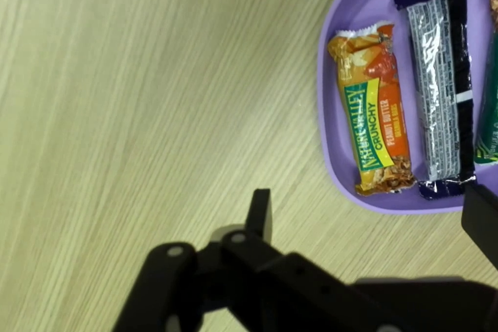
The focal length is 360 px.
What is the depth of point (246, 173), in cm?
29.8
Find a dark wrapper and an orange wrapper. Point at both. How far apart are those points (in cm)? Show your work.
Dark wrapper: at (435, 6), depth ≈ 23.2 cm
Orange wrapper: at (359, 48), depth ≈ 24.2 cm
Difference in the image plane ≈ 5.4 cm
Depth difference = 24.2 - 23.2 = 1.0 cm
Total distance = √(difference in the image plane² + depth difference²) = √(5.4² + 1.0²) = 5.5 cm
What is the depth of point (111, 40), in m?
0.252
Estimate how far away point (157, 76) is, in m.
0.263
